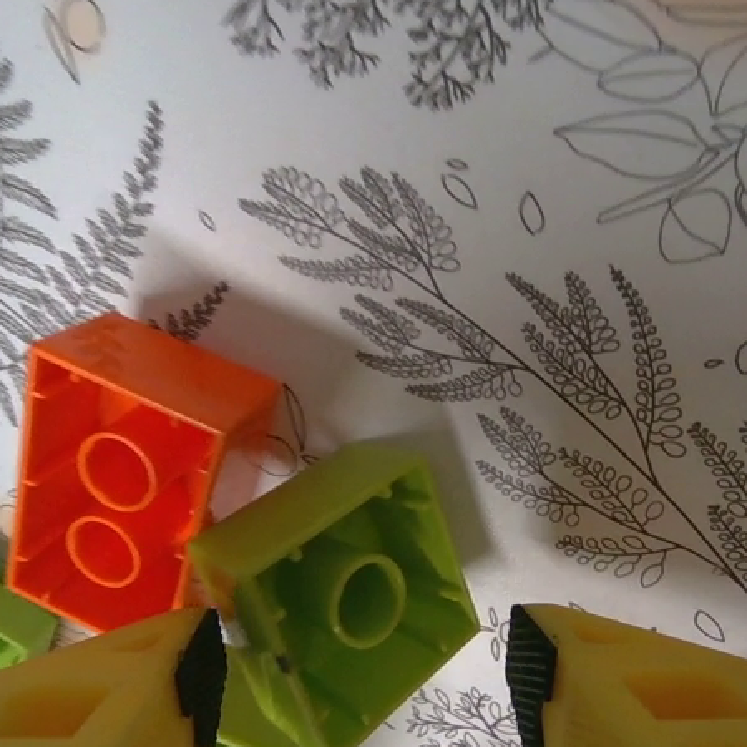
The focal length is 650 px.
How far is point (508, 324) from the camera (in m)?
0.09
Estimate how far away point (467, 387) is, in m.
0.10
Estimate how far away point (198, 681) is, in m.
0.08
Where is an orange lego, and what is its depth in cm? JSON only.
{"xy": [131, 472], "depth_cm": 9.9}
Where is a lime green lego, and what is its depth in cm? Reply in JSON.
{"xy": [337, 598], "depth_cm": 8.7}
